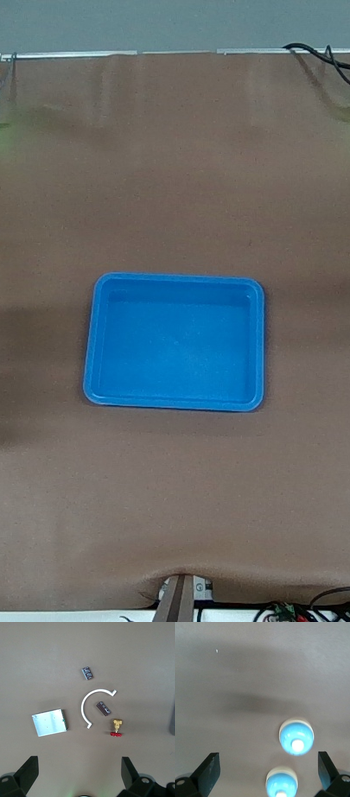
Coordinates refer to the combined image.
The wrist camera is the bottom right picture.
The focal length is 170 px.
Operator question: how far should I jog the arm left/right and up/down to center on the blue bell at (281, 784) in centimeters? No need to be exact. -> Right: 2 cm; down: 12 cm
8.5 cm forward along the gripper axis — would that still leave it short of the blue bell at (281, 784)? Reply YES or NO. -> YES
